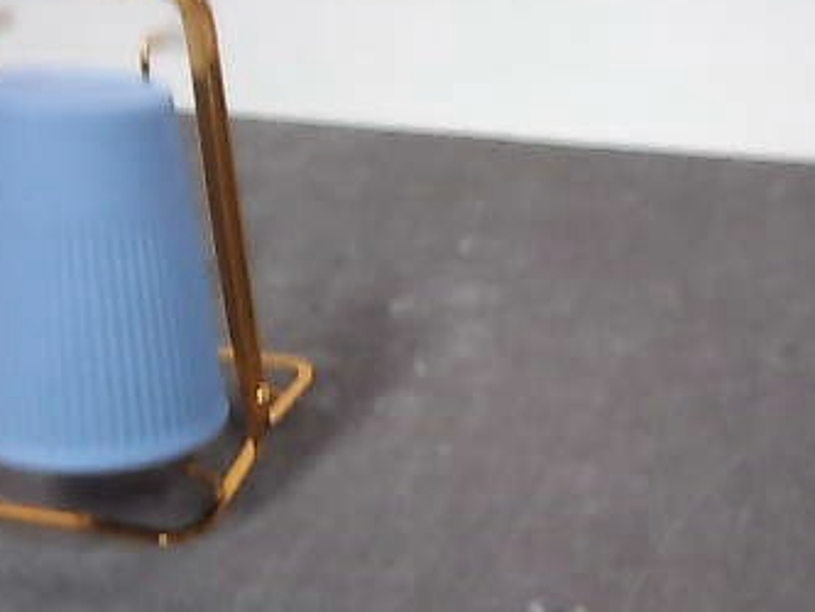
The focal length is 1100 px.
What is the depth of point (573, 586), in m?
0.360
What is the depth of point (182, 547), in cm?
36.9
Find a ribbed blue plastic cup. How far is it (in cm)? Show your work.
Location: (81, 275)
Edge pixels: (91, 72), (91, 473)
Span in the image = 473 - 72 = 401 px
Physical span: about 11.7 cm
Distance from the camera = focal length * physical span / span in the image = 1100 * 11.7 / 401 = 32.1 cm
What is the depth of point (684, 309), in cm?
53.9
